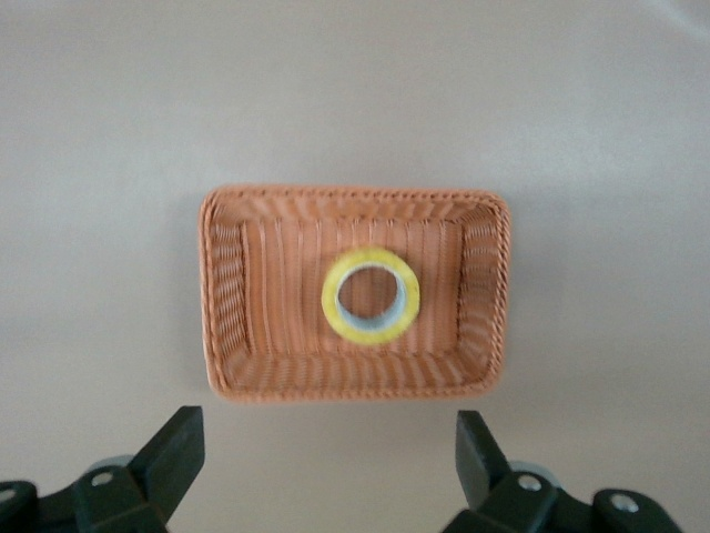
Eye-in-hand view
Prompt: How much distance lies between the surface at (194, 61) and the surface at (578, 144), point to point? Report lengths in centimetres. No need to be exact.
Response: 48 centimetres

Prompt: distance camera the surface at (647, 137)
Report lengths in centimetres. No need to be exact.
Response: 55 centimetres

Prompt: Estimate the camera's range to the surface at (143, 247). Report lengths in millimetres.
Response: 513 millimetres

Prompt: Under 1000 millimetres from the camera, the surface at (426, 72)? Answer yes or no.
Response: yes

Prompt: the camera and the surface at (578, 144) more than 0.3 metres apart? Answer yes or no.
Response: yes

